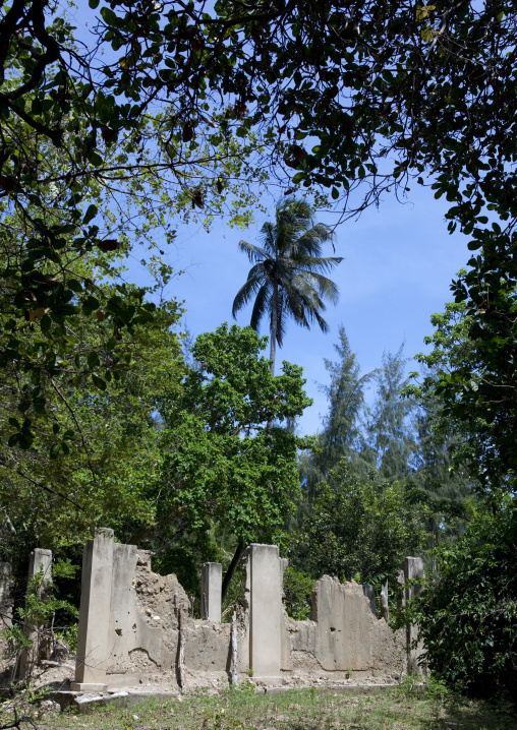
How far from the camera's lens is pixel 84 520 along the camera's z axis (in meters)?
10.1

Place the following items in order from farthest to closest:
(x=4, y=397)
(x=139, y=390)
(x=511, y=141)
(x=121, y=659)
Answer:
(x=139, y=390)
(x=121, y=659)
(x=4, y=397)
(x=511, y=141)

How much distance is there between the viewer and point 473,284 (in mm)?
6137

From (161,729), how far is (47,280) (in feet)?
19.6

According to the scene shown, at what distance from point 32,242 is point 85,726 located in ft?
21.8

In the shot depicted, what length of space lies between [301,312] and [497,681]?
18.6 m

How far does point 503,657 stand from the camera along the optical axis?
9.55 metres

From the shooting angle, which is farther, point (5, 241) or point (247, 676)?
point (247, 676)

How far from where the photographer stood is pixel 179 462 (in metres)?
17.6

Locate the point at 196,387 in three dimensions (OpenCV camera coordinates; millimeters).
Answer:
(-1866, 694, 19781)

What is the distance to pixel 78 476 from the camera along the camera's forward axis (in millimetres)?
11578

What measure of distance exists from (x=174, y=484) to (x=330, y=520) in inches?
254

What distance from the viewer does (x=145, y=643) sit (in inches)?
412

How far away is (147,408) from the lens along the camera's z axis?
12.2m

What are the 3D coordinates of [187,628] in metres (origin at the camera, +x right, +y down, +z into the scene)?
(-1.18, 4.41, 10.89)

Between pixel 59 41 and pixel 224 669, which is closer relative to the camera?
pixel 59 41

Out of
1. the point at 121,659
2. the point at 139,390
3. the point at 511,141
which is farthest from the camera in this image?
the point at 139,390

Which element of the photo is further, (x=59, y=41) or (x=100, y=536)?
(x=100, y=536)

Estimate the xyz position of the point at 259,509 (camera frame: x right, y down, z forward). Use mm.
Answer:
(14, 4055, 18250)

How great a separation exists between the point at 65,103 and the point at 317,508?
19.6 m

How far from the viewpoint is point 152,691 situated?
31.8 feet

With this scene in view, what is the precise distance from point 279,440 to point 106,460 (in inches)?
397

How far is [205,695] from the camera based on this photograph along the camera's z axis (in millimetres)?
9836
